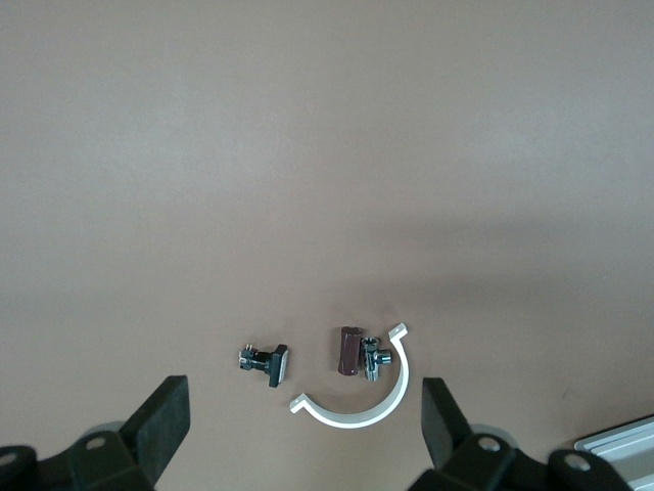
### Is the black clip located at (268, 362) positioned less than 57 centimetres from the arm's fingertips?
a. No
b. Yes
b.

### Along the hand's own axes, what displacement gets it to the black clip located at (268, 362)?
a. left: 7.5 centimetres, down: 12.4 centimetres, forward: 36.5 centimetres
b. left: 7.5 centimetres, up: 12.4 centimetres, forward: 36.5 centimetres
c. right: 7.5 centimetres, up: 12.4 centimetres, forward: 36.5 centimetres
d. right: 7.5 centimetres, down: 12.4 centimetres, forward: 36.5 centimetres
a.

